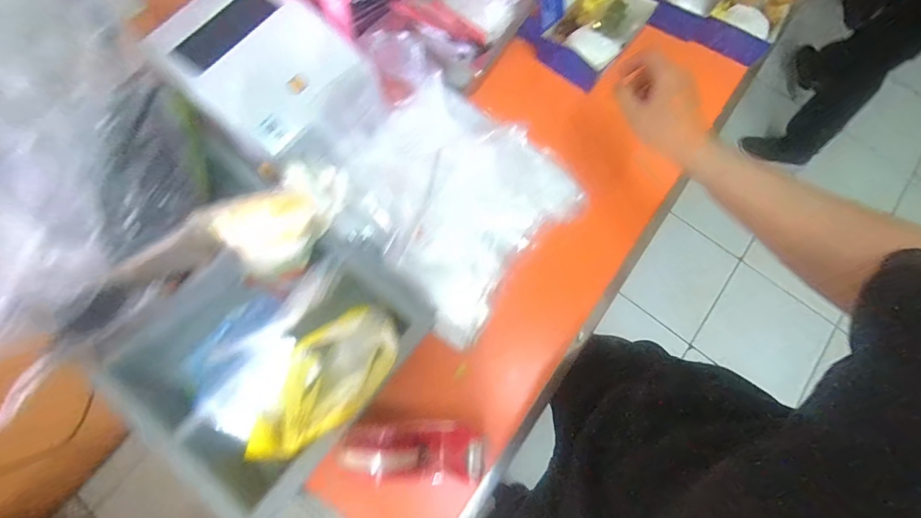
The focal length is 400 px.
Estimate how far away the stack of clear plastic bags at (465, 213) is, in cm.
55.2
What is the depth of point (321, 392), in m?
0.414
